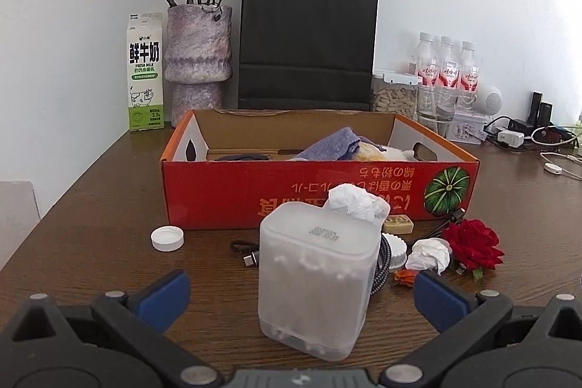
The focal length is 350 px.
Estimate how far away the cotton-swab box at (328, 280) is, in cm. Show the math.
Actual size ≈ 6.3 cm
Opposite edges: (258, 267), (370, 289)
Size in the image = sqrt((370 - 258)^2 + (289 - 267)^2) = 114 px
Depth = focal length * actual size / size in the image = 350 * 6.3 / 114 = 19.3 cm
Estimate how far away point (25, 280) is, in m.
0.223
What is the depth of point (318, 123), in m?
0.534
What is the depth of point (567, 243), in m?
0.330
